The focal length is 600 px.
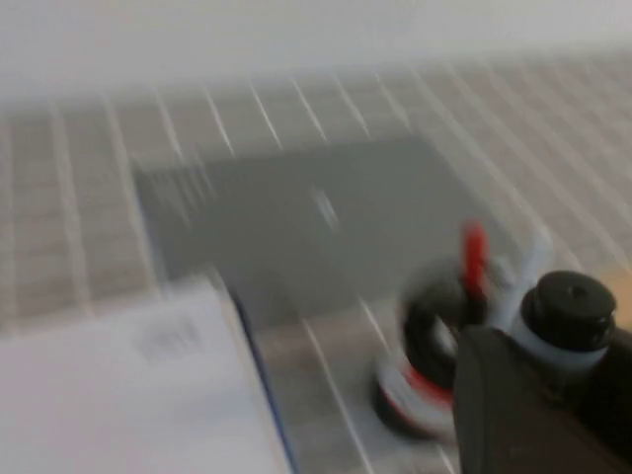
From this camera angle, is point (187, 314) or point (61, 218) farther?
point (61, 218)

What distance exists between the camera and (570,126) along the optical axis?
653 mm

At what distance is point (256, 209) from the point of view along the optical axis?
1.669ft

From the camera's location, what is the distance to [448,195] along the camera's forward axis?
0.550 metres

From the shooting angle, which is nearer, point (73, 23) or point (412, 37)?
point (73, 23)

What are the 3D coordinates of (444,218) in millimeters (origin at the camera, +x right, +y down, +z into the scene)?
(119, -23, 526)

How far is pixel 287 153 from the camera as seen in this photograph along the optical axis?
56.7 centimetres

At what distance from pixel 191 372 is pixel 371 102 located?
1.326 ft

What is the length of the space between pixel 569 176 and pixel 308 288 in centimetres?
30.6

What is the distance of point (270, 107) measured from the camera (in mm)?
620

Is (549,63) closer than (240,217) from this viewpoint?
No

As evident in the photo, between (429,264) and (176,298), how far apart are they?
21.3 centimetres

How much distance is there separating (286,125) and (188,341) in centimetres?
30.6

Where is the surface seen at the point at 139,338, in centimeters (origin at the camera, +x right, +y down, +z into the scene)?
(-9.9, 5.4, 35.0)

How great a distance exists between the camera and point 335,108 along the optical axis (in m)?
0.631

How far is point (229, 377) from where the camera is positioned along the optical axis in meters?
0.341

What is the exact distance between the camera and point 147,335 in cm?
35.3
